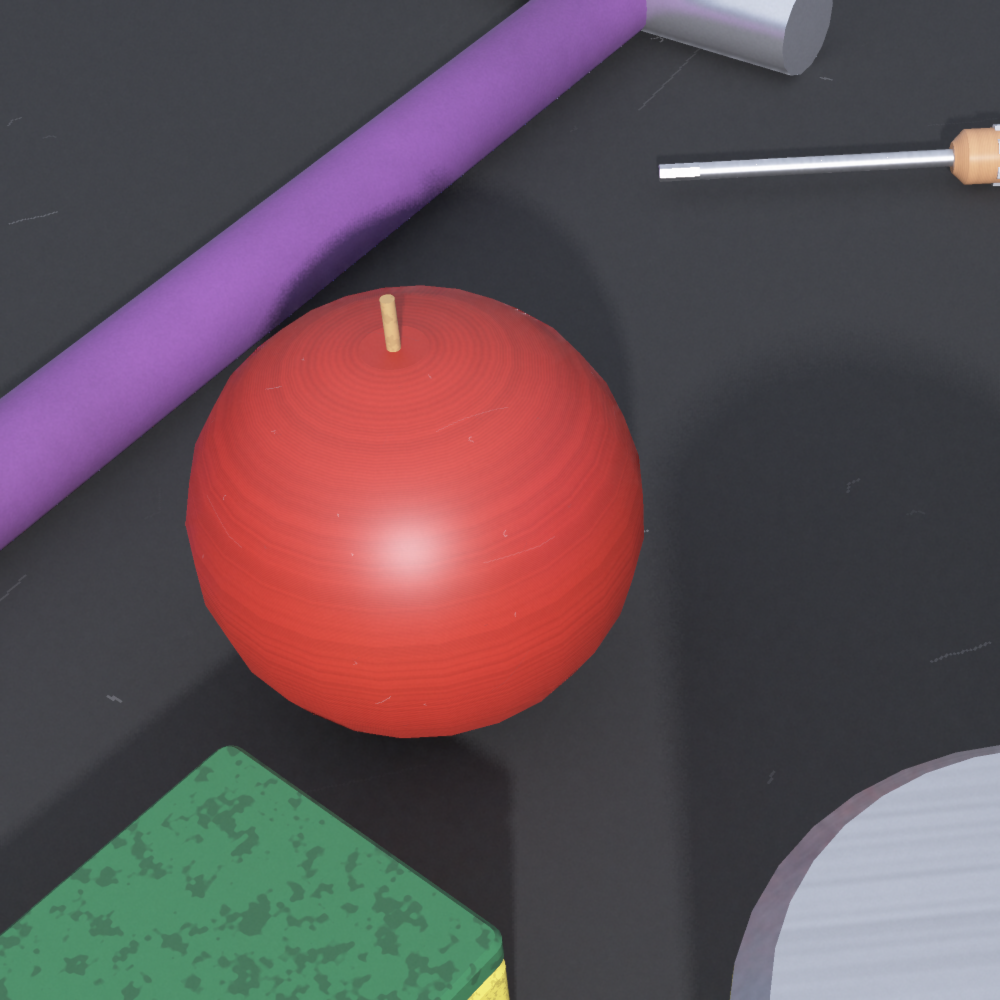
<question>depth of the spot at (272, 595)
Give it in centimetres. Tell me briefly.</question>
<answer>Approximately 31 cm.</answer>
<question>Need to know if the spot at (160, 286) is further from the camera than the spot at (933, 746).</question>
<answer>yes</answer>
<question>Roughly how far is the spot at (474, 688) from the spot at (455, 375) in the actual scene? Give it in centimetres. Tell me briefly.</question>
<answer>About 5 cm, straight-line.</answer>
<question>ok so the spot at (455, 375) and the spot at (131, 307), which one is further away from the camera in this shot
Answer in a sentence.</question>
<answer>It would be the spot at (131, 307).</answer>
<question>If I'm looking through this camera, how far away is the spot at (431, 573)? Give it in centimetres. Answer in a sentence.</question>
<answer>I'd estimate 30 cm.</answer>
